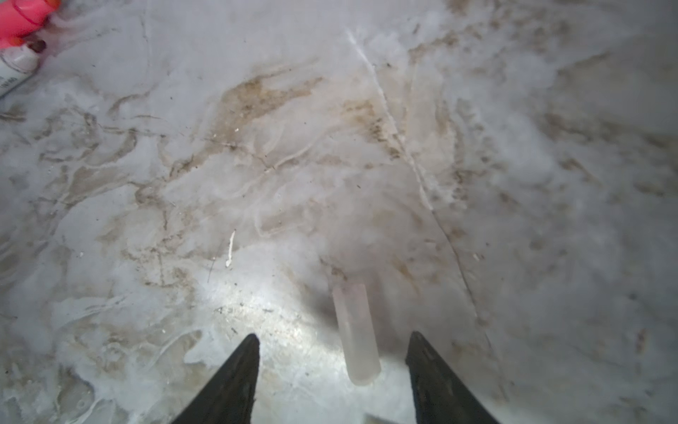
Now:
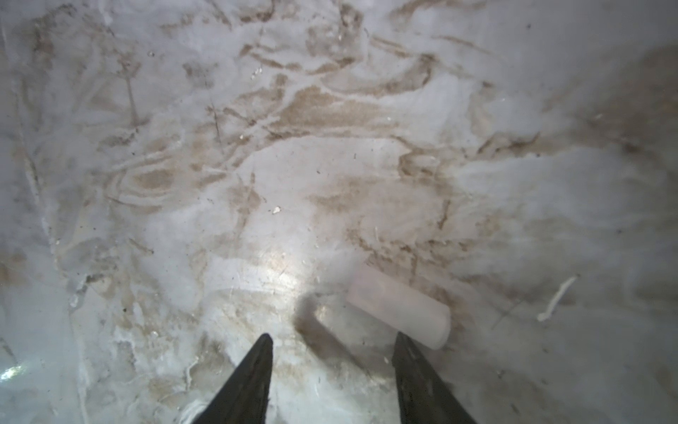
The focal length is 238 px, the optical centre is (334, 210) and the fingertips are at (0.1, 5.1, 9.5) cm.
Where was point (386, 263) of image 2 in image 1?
[146, 263]
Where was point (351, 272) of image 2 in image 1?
[130, 278]
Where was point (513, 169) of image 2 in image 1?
[188, 179]
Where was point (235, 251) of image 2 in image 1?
[65, 293]
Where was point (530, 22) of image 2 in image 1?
[171, 95]
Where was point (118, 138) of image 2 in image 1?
out of view
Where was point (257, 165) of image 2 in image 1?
[64, 228]
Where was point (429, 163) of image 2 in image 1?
[149, 191]
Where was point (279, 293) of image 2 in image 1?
[96, 311]
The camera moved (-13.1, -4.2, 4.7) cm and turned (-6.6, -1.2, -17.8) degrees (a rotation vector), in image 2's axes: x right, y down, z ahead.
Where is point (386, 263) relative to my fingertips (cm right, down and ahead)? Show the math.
Same point in image 1: (146, 263)
Lens distortion: small
Corrected for the turn = (146, 263) rotated by (6.6, 1.2, 17.8) degrees = (152, 177)
Parallax in x = 152 - 386 = -234 px
Pixels from centre = 152 - 334 = -182 px
Depth = (focal length · move right - pixels from centre · move ahead) / parallax = (238 · (-13.1) - (-182) · 4.7) / (-234) = (-3117.8 - (-855.4)) / (-234) = -2262.4 / (-234) = 9.7 cm
Right of the camera ≈ 2.1 cm
Down from the camera ≈ 2.0 cm
From the fingertips = (right, down, depth) - fingertips = (2.1, 2.0, 9.7) - (0.1, 5.1, 9.5) = (2.0, -3.1, 0.2) cm
Is that point where the fingertips would close? no
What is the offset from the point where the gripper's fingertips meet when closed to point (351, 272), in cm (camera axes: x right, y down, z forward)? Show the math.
Same point in image 1: (130, 278)
Lens distortion: small
Corrected for the turn = (130, 278) rotated by (6.6, 1.2, 17.8) degrees = (134, 186)
Parallax in x = 134 - 351 = -217 px
Pixels from centre = 134 - 334 = -200 px
Depth = (focal length · move right - pixels from centre · move ahead) / parallax = (238 · (-13.1) - (-200) · 4.7) / (-217) = (-3117.8 - (-940)) / (-217) = -2177.8 / (-217) = 10.0 cm
Right of the camera ≈ 0.7 cm
Down from the camera ≈ 2.4 cm
From the fingertips = (right, down, depth) - fingertips = (0.7, 2.4, 10.0) - (0.1, 5.1, 9.5) = (0.6, -2.7, 0.5) cm
Is that point where the fingertips would close? no
